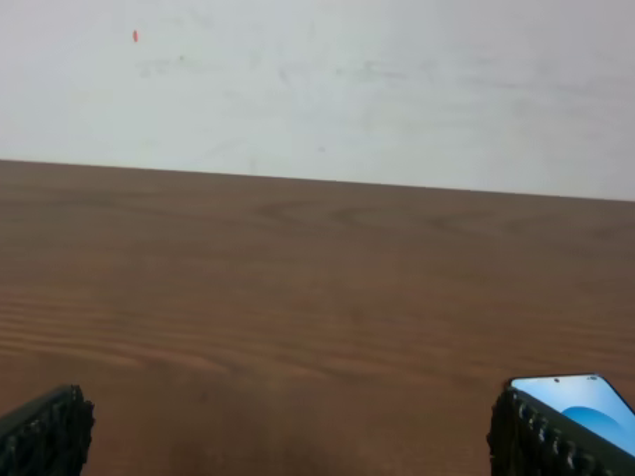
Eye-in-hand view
For alignment with the phone at (581, 397), what lateral step should the arm take? Roughly is fine.
19 cm to the right
Determine the axial distance between the fingertips and the phone at (581, 397). Roughly is fine.
16 cm
